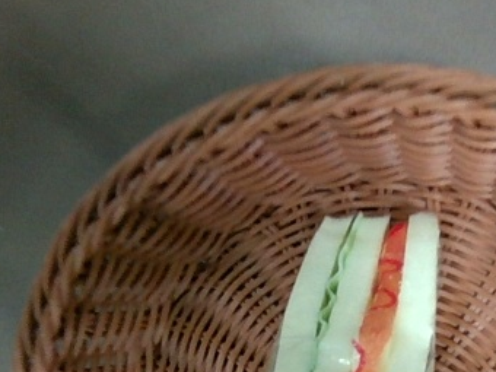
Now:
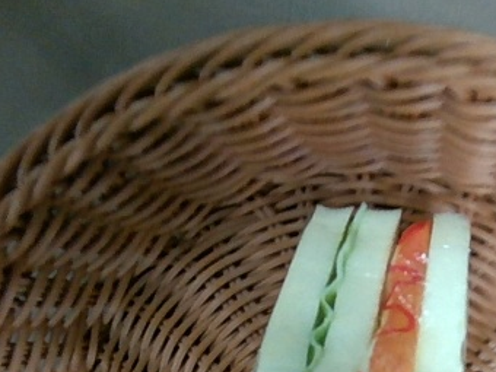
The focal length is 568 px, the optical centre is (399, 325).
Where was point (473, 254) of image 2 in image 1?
[445, 237]
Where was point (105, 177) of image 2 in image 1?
[142, 223]
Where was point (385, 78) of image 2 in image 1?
[346, 109]
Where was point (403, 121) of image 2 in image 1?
[366, 139]
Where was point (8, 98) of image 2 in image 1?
[51, 174]
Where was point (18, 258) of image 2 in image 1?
[84, 299]
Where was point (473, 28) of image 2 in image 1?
[415, 51]
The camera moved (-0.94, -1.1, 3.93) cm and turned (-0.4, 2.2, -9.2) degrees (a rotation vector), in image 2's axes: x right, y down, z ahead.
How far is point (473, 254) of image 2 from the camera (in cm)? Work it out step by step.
In image 1: (445, 237)
Lens distortion: small
Corrected for the turn = (445, 237) rotated by (0.4, -2.2, 9.2) degrees = (437, 240)
Parallax in x = 437 - 473 = -36 px
Pixels from centre = 437 - 399 = 38 px
Depth = (focal length · move right - pixels from centre · move ahead) / parallax = (568 · (-0.94) - 38 · 3.93) / (-36) = (-533.92 - 149.34) / (-36) = -683.26 / (-36) = 19.0 cm
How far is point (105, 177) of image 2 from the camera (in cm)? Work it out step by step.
In image 1: (142, 223)
Lens distortion: small
Corrected for the turn = (142, 223) rotated by (0.4, -2.2, 9.2) degrees = (135, 175)
Parallax in x = 135 - 105 = 30 px
Pixels from centre = 135 - 399 = -264 px
Depth = (focal length · move right - pixels from centre · move ahead) / parallax = (568 · (-0.94) - (-264) · 3.93) / 30 = (-533.92 - (-1037.52)) / 30 = 503.6 / 30 = 16.8 cm
